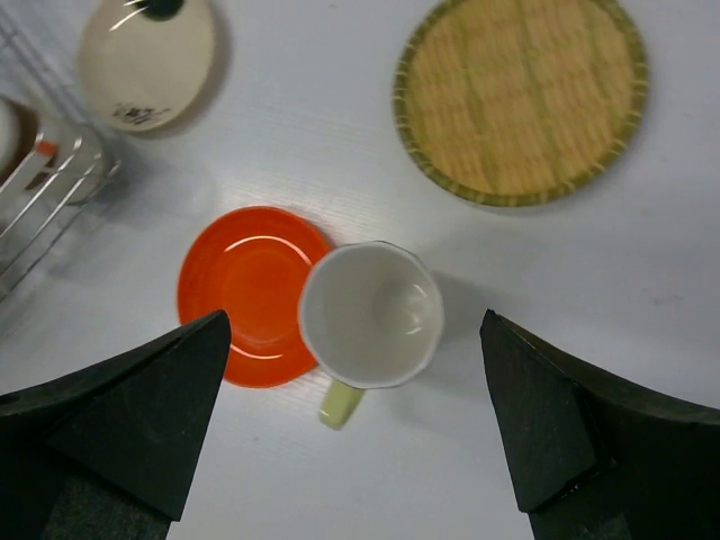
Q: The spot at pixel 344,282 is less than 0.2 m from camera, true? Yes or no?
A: no
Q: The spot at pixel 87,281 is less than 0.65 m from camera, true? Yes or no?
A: yes
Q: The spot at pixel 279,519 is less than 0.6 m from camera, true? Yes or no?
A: yes
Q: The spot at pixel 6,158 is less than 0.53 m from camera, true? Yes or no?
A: yes
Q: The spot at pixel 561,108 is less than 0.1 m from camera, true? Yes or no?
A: no
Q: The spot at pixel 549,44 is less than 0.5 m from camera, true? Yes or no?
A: yes
